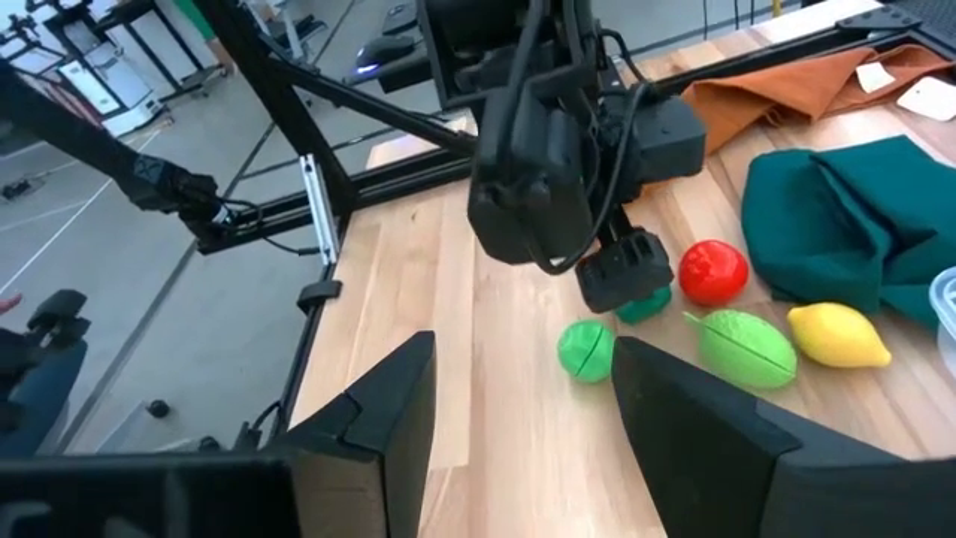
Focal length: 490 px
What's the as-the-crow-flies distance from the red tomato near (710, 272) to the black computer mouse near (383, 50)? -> around 30.9 in
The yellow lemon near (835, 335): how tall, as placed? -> around 1.6 in
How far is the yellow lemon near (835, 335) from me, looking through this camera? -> around 13.0 in
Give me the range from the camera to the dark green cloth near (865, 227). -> around 13.9 in
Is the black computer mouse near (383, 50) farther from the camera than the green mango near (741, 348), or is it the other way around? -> the black computer mouse
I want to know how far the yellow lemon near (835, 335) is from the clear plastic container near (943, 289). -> around 2.5 in
